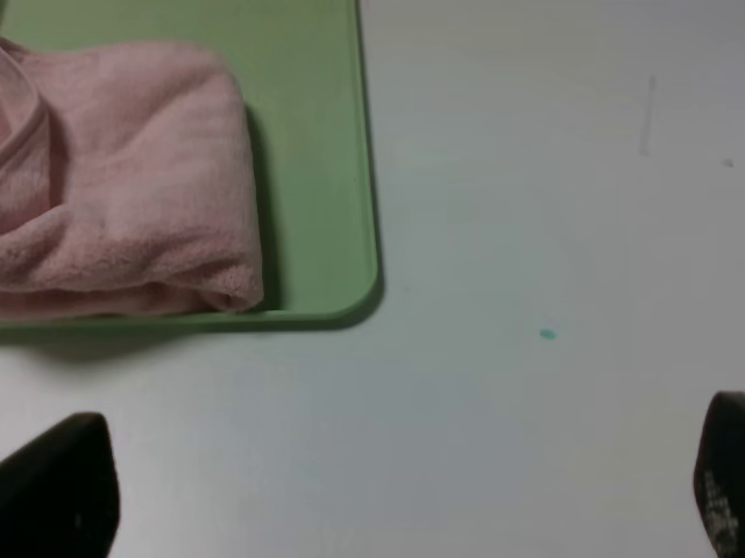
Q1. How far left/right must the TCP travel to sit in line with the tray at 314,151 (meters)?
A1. 0.044 left

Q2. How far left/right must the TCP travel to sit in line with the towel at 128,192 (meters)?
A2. 0.133 left

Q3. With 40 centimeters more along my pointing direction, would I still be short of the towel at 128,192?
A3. no

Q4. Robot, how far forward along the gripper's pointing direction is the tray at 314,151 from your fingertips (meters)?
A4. 0.373

